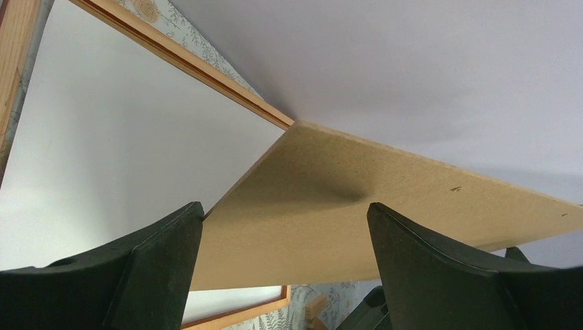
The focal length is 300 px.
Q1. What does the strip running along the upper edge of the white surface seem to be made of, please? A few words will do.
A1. Light-coloured wood

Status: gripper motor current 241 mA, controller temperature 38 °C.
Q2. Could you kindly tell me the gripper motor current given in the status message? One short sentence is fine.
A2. The gripper motor current is 241 mA.

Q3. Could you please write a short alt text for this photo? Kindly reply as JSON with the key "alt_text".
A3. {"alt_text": "A black gripper holding a thin brown panel over a white surface with wooden edging"}

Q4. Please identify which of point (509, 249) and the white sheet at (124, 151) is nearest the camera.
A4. the white sheet at (124, 151)

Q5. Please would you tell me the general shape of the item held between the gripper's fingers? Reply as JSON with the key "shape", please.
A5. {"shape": "flat, thin panel with straight edges"}

